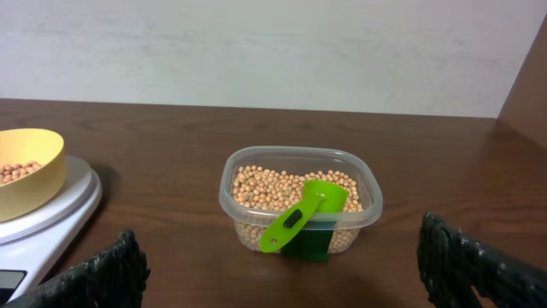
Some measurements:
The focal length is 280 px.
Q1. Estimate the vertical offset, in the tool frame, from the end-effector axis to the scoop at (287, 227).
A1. down: 7.0 centimetres

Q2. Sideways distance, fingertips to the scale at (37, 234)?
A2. left: 23.0 centimetres

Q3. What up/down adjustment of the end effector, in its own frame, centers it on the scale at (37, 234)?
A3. down: 11.4 centimetres

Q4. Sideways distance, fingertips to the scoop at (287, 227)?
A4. right: 1.2 centimetres

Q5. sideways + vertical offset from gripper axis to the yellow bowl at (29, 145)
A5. left: 28.3 centimetres; down: 5.4 centimetres

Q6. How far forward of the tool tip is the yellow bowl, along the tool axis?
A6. approx. 22.1 centimetres

